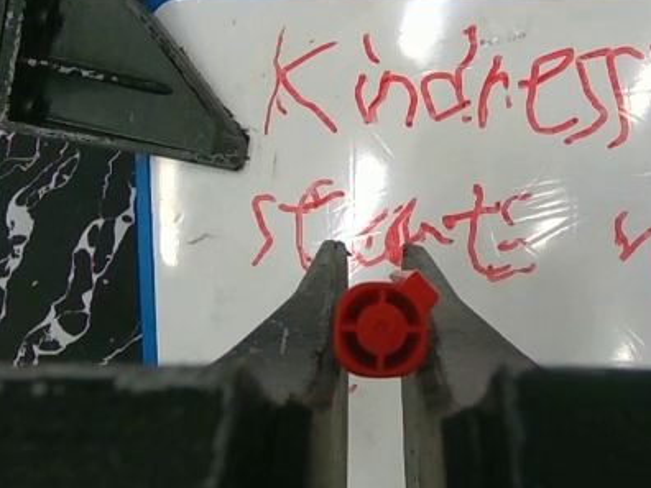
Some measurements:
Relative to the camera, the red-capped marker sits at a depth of nine centimetres.
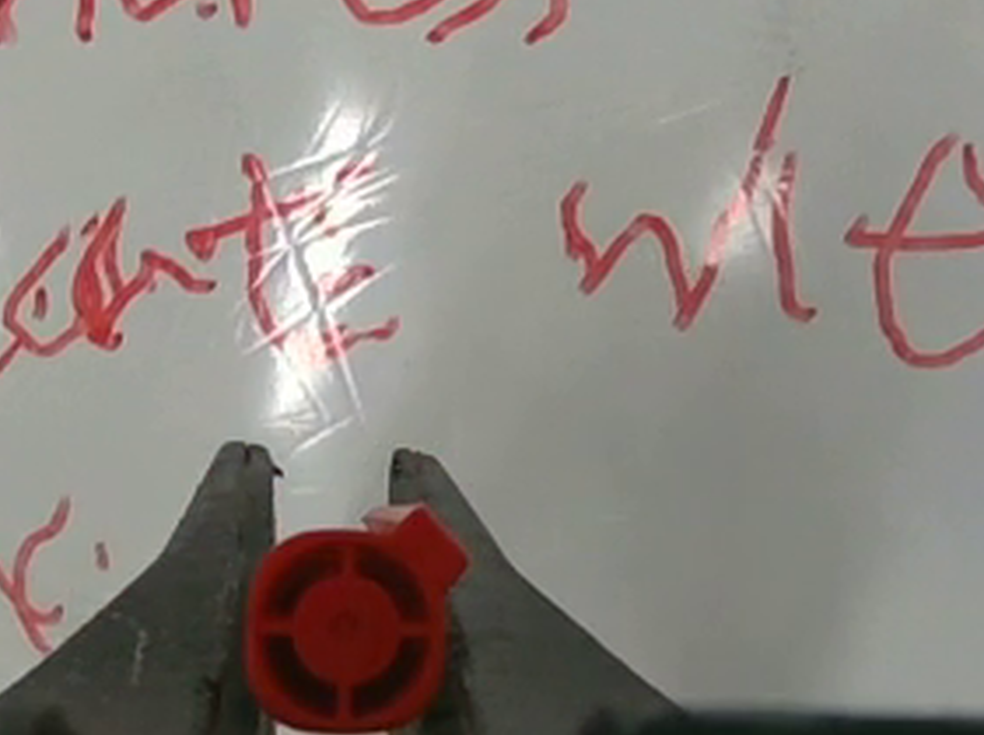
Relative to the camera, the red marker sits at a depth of nine centimetres.
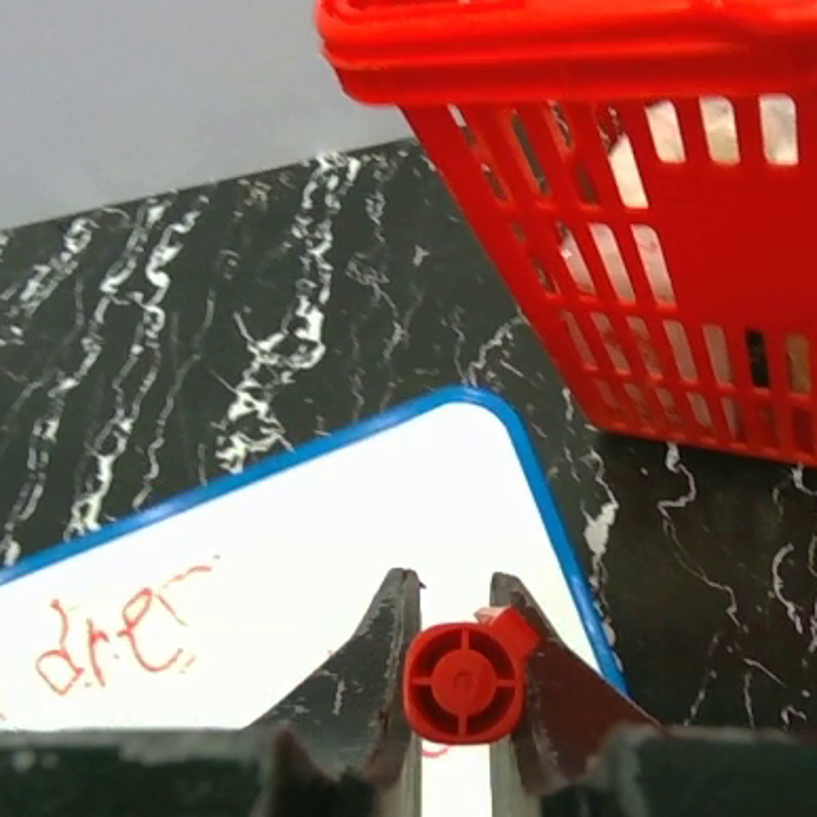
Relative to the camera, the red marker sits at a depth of nine centimetres.
